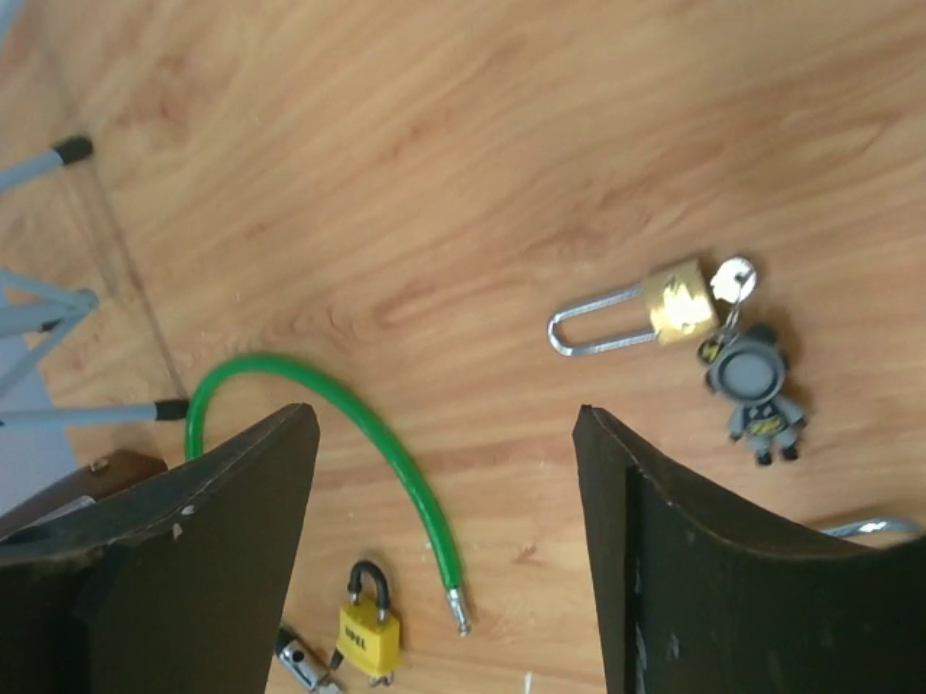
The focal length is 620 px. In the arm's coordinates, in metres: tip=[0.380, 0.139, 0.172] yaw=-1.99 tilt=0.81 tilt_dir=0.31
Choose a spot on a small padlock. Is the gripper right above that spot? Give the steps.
Small padlock: at (368, 635)
Where the gripper would land: (647, 302)
Gap right in the picture ≈ -0.170 m
Gap up in the picture ≈ -0.253 m
Picture right, in the arm's axes = (cos(yaw), sin(yaw)) = (cos(-1.99), sin(-1.99)) = (-0.407, -0.913)
Picture up, in the arm's axes = (-sin(yaw), cos(yaw)) = (0.913, -0.407)
Move = gap right × picture right + gap up × picture up = -0.170 × (-0.407, -0.913) + (-0.253) × (0.913, -0.407) = (-0.162, 0.258) m
New position = tip + move = (0.380, 0.139) + (-0.162, 0.258) = (0.218, 0.397) m
Length of the move = √((-0.162)² + 0.258²) = 0.305 m
Lined up (within 0.02 m)? 0.305 ≥ 0.02, so no
